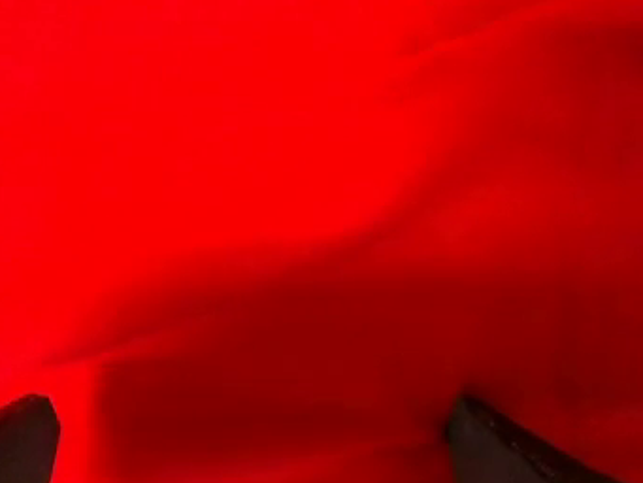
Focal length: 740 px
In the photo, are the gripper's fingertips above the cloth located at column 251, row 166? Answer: no
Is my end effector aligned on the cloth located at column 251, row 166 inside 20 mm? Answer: no
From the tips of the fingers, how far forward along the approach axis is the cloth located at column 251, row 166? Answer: 0.023 m
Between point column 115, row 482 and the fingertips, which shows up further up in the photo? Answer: the fingertips
